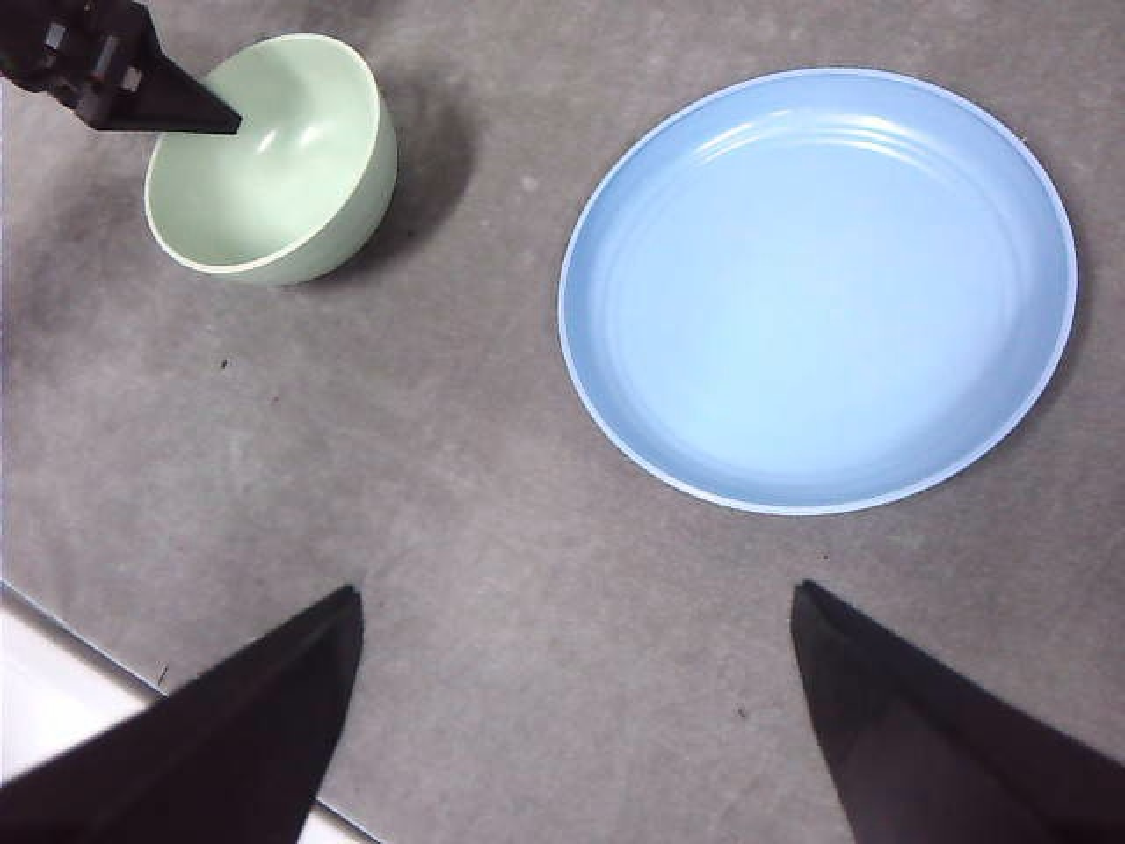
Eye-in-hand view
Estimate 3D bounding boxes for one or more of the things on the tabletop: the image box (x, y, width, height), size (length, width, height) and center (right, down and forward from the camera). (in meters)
- blue plate: [559, 69, 519, 444], [0.193, 0.193, 0.024], [0.098, -0.057, 0.333] m

